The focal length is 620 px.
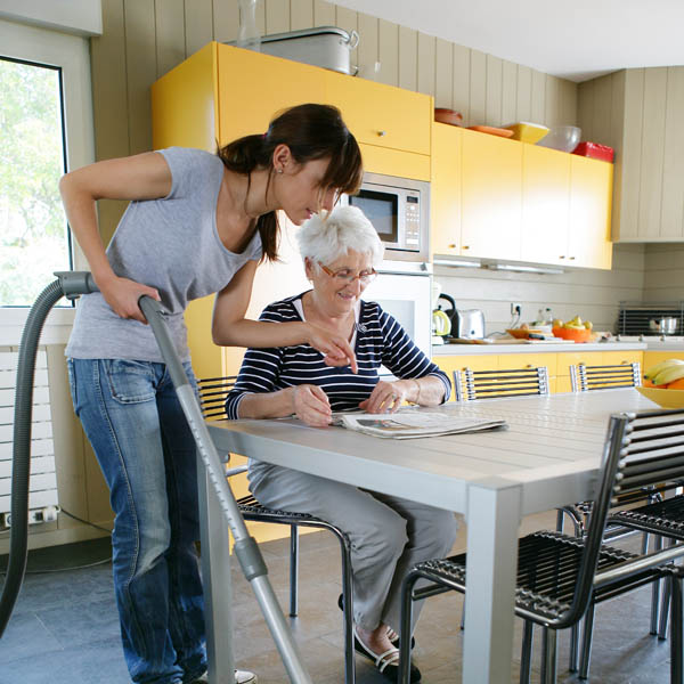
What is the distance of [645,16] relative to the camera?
3.54 meters

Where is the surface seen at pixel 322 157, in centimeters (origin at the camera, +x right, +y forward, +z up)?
(-4, 133, 39)

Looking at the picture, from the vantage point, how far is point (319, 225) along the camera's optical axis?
1.65 meters

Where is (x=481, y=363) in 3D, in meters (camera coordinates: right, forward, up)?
(0.75, 3.37, -0.11)

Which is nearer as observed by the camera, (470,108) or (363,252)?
(363,252)

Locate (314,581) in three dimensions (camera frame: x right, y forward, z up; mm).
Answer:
(-99, 2215, -851)

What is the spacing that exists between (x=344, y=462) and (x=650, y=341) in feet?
12.6

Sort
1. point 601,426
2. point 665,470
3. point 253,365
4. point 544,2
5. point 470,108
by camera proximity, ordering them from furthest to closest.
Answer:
1. point 470,108
2. point 544,2
3. point 253,365
4. point 601,426
5. point 665,470

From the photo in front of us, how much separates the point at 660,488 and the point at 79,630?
176cm

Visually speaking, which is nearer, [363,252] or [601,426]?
[601,426]

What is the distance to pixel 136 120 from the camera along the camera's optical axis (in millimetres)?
2812

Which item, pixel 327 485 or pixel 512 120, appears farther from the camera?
pixel 512 120

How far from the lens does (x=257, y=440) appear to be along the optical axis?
3.83 ft

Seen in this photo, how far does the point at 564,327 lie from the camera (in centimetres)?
404

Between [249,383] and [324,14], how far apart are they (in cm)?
254

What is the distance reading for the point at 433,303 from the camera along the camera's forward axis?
11.4 feet

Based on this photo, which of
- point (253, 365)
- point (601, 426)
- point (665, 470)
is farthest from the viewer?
point (253, 365)

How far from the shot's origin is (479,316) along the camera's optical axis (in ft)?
12.8

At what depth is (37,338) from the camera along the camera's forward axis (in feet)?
4.47

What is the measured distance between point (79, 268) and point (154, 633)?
183 cm

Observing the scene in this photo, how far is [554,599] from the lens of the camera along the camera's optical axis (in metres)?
1.05

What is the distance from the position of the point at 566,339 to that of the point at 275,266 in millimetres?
2206

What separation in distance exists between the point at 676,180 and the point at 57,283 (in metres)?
4.29
